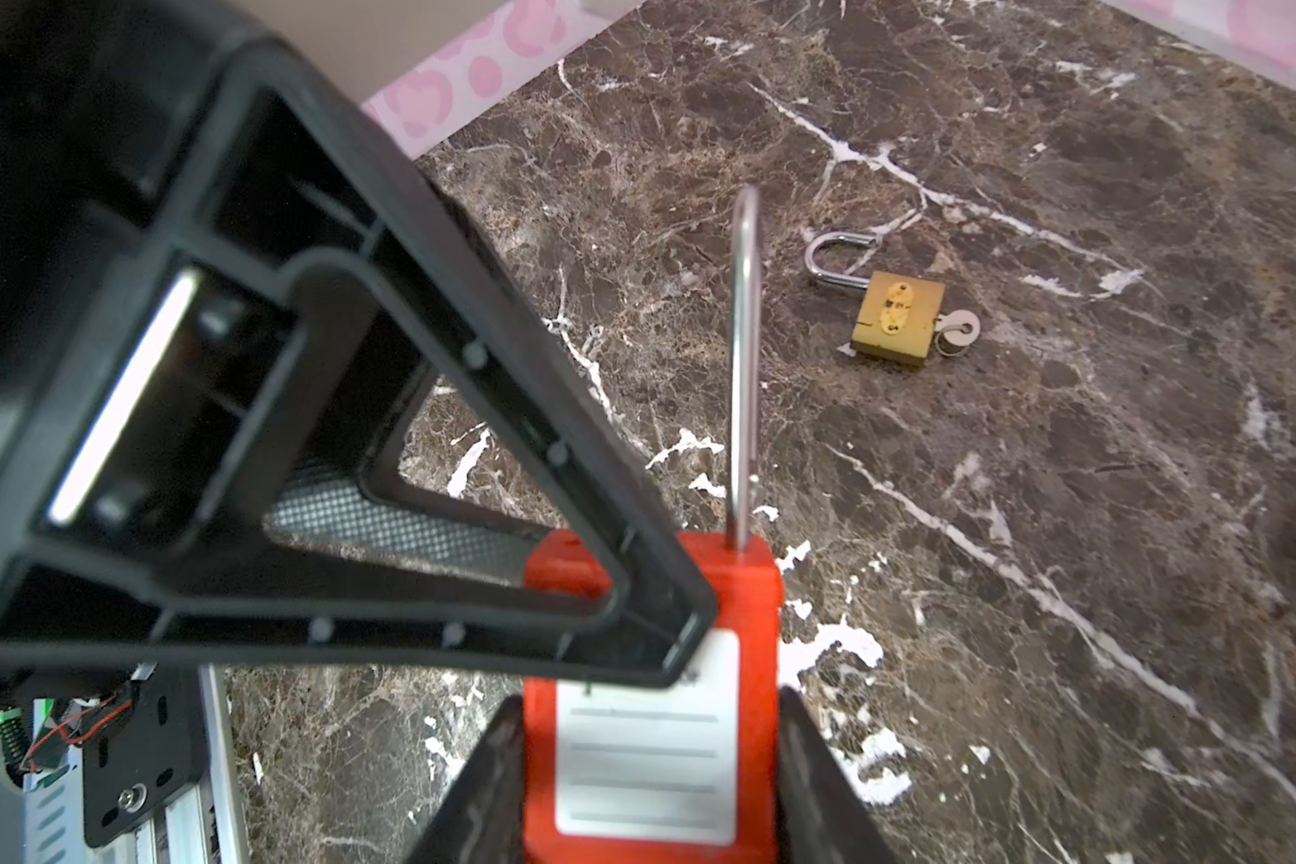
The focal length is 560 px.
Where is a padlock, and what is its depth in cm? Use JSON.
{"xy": [903, 326], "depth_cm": 30.1}
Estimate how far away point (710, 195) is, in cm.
39.3
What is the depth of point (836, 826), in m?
0.06
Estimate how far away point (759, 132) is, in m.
0.41
